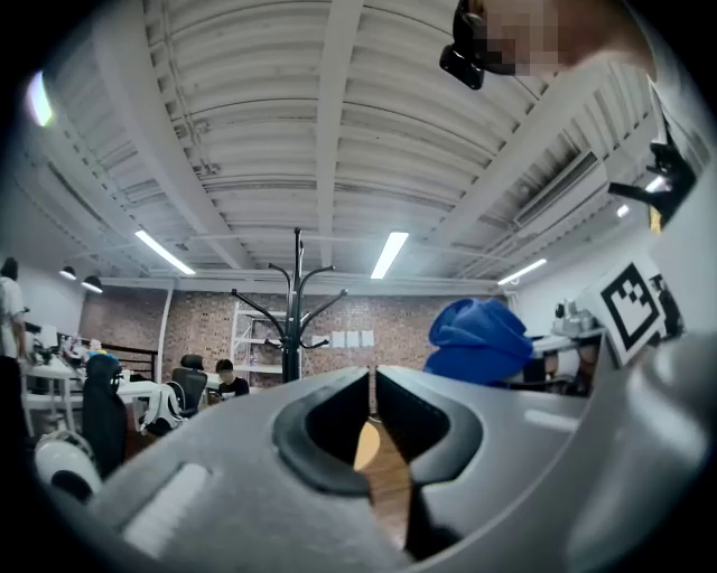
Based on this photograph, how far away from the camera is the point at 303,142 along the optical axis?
1.103 m

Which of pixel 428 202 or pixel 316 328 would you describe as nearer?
pixel 428 202

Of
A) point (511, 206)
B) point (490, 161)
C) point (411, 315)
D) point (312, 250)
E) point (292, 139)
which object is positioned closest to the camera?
point (292, 139)

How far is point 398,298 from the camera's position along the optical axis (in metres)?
3.225

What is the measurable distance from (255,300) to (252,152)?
2367mm

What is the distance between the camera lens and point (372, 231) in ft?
7.459

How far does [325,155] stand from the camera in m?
1.043

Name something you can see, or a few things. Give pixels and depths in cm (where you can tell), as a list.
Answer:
- coat rack (297, 302): 52.4 cm
- cloth (478, 341)

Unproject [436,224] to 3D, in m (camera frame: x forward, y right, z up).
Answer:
(2.140, 1.001, 0.829)

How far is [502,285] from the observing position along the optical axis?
11.166ft

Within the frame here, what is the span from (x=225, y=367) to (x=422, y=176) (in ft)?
9.237

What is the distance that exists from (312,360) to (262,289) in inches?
60.63

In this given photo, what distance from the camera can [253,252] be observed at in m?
2.544

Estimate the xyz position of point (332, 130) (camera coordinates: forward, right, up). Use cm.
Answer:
(87.2, -20.3, 101.6)

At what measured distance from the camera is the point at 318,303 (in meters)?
2.914

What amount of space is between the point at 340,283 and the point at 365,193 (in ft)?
5.754

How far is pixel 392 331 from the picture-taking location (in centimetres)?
296.0
